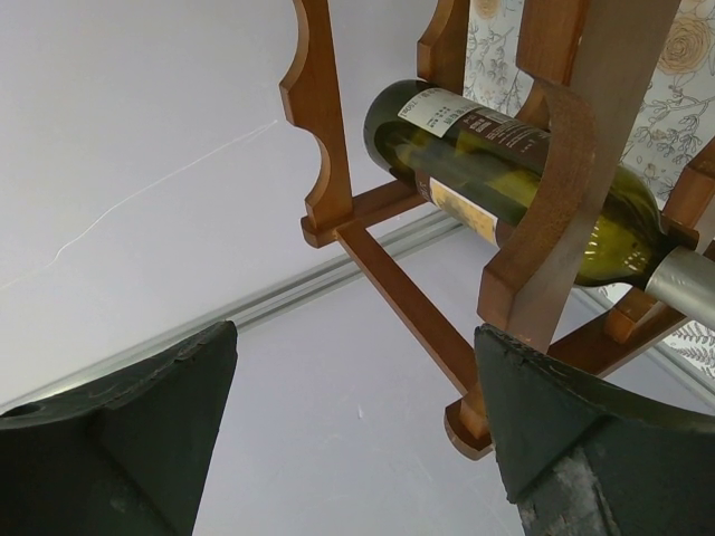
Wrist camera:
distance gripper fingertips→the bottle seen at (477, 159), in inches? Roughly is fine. 7 inches
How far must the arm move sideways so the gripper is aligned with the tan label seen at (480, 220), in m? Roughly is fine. 0.08 meters to the right
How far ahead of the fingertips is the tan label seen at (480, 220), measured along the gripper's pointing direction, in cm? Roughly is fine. 12 centimeters
